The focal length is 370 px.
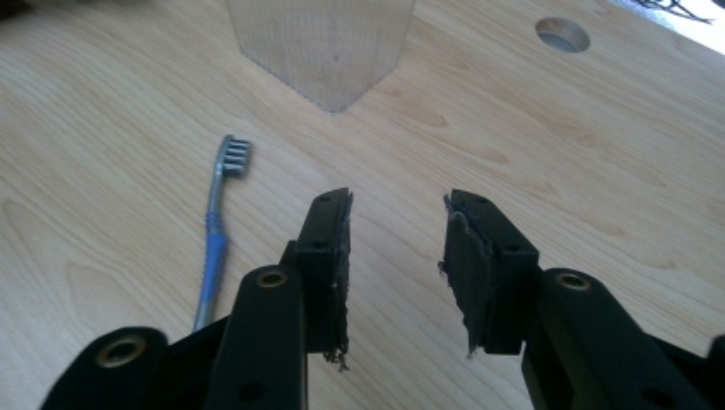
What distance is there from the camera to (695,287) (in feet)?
0.717

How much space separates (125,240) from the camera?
20.2cm

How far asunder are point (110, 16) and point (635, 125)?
0.416m

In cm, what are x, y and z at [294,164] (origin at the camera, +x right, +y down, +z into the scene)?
(-4.2, -2.6, 23.6)

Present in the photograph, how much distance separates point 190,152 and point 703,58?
43.4 cm

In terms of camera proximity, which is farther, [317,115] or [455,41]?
[455,41]

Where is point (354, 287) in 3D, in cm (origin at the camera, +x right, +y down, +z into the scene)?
(-0.3, 4.4, 20.1)

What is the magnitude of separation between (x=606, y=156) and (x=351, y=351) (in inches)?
8.80

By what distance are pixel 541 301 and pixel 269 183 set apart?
0.605 feet

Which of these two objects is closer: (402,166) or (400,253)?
(400,253)

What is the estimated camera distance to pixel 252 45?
0.861 ft

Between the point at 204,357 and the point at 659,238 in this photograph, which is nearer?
the point at 204,357

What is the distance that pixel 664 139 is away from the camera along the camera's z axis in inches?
10.86

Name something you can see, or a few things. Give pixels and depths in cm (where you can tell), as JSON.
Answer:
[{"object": "toothbrush", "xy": [216, 231], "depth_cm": 20.0}, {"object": "clear box", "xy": [322, 45]}]

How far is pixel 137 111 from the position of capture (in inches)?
9.68

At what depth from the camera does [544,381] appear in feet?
0.222

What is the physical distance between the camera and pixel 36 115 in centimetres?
23.8

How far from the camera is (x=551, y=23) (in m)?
0.342
